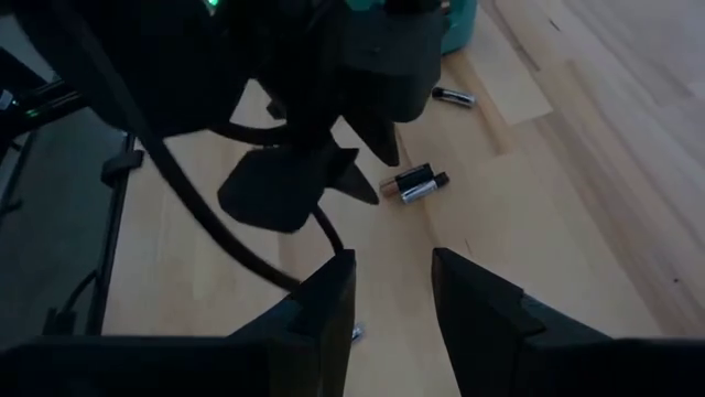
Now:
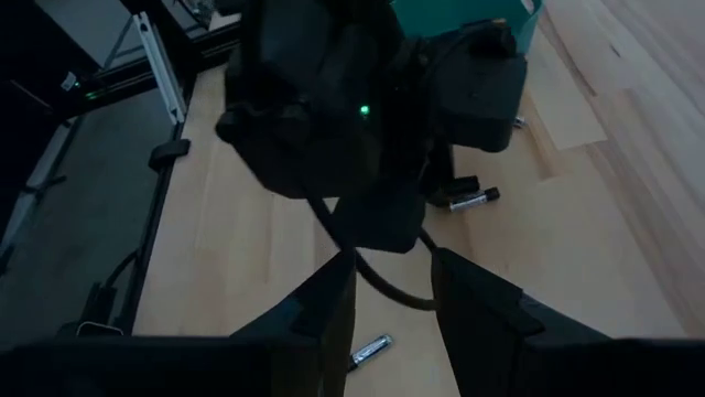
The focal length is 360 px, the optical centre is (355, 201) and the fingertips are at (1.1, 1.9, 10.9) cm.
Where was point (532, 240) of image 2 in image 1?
[489, 220]
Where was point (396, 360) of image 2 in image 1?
[370, 349]
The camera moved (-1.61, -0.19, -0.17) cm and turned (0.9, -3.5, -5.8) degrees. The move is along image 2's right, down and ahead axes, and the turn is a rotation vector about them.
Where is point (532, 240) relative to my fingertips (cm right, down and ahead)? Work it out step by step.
Match in image 1: (489, 220)
Lens distortion: small
Corrected for the turn = (489, 220) rotated by (-0.9, 3.5, 5.8) degrees = (512, 241)
Parallax in x = 512 - 532 = -20 px
Pixels from centre = 512 - 355 = 157 px
Depth = (focal length × move right - pixels from centre × move ahead) / parallax = (360 × (-1.61) - 157 × (-0.17)) / (-20) = (-579.6 - (-26.69)) / (-20) = -552.91 / (-20) = 27.6 cm
Right of the camera ≈ 13.7 cm
Down from the camera ≈ 3.1 cm
From the fingertips = (right, down, depth) - fingertips = (13.7, 3.1, 27.6) - (1.1, 1.9, 10.9) = (12.6, 1.2, 16.7) cm
Between the fingers? no
